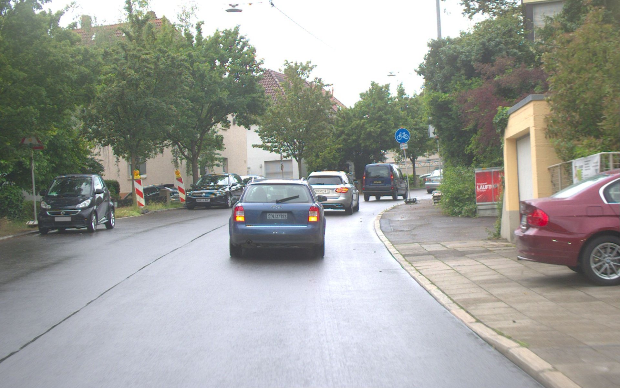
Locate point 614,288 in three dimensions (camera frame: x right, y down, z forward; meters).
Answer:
(3.67, 1.17, 13.24)

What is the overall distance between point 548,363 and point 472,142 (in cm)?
2547

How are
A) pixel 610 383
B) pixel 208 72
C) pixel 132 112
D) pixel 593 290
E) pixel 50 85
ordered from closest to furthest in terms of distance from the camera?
pixel 610 383 → pixel 593 290 → pixel 50 85 → pixel 132 112 → pixel 208 72

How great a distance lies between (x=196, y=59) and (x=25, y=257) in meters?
24.5

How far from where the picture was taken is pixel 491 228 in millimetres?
26202

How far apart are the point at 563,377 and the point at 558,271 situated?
582 centimetres

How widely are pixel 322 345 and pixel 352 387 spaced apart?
170 centimetres

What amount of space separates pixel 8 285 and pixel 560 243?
7.66m

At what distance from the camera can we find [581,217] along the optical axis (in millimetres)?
13511

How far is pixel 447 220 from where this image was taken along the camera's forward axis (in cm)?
2908

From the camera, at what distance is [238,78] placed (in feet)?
167

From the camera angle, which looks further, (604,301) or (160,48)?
(160,48)

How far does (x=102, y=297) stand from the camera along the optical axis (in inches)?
538

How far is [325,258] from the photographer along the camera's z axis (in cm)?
1936

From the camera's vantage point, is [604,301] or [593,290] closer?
[604,301]

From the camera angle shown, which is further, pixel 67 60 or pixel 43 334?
pixel 67 60

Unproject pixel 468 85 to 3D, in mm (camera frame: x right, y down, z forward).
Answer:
(4933, -3176, 33991)

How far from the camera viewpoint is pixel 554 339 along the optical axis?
956cm

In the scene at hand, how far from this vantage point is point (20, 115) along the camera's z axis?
3077 cm

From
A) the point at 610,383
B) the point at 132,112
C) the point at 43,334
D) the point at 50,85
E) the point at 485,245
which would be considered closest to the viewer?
the point at 610,383

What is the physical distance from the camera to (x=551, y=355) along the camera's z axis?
889 cm

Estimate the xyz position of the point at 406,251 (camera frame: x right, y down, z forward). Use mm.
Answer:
(1830, 1137, 20651)

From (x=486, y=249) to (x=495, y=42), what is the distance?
15856 millimetres
